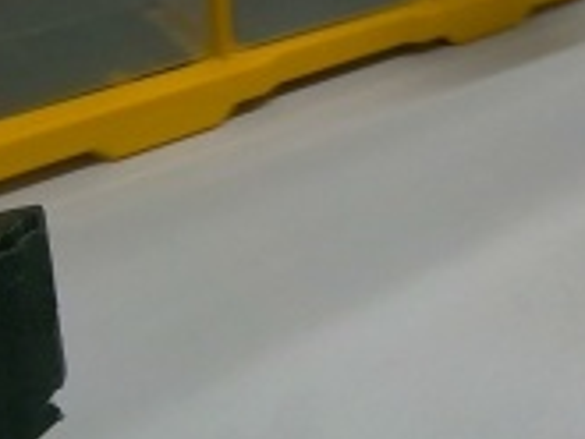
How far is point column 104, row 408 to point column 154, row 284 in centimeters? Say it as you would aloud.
five centimetres

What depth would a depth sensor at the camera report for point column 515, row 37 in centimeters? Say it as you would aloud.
forty-one centimetres

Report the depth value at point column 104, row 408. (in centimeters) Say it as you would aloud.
twenty-three centimetres

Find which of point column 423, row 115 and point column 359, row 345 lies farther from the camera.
point column 423, row 115

